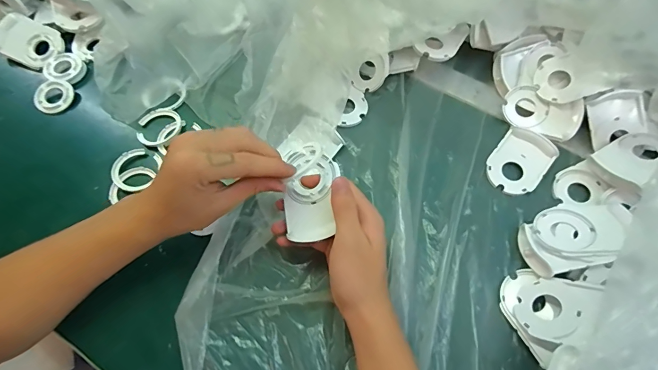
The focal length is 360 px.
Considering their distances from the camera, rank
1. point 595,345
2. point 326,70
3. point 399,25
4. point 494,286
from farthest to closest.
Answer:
point 399,25 → point 326,70 → point 494,286 → point 595,345

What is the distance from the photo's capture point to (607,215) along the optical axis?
334 millimetres

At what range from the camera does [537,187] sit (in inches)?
15.04

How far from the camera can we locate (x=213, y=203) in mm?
291

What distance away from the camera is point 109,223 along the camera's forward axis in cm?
30.3

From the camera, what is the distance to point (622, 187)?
353 mm

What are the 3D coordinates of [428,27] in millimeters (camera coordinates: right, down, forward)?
(119, -186, 416)

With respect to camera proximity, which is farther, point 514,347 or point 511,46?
point 511,46

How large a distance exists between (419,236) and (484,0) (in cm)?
27.4

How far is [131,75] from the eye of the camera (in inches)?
17.80

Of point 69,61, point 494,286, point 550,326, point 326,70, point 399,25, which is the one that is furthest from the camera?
point 69,61

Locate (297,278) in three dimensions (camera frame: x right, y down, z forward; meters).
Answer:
(-0.030, 0.090, 0.348)

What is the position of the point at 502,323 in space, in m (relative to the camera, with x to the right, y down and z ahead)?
(0.161, 0.129, 0.323)

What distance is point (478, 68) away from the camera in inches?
17.94

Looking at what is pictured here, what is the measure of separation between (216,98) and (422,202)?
28.1 centimetres

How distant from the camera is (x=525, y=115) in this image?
41.4cm

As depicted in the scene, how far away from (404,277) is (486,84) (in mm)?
275

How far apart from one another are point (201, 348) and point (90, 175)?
0.782 feet

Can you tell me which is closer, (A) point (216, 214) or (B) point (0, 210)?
(A) point (216, 214)

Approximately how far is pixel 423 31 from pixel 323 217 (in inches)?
10.32

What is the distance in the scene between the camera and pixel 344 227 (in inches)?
11.39

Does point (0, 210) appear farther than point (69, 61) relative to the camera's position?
No

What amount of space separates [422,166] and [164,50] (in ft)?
1.13
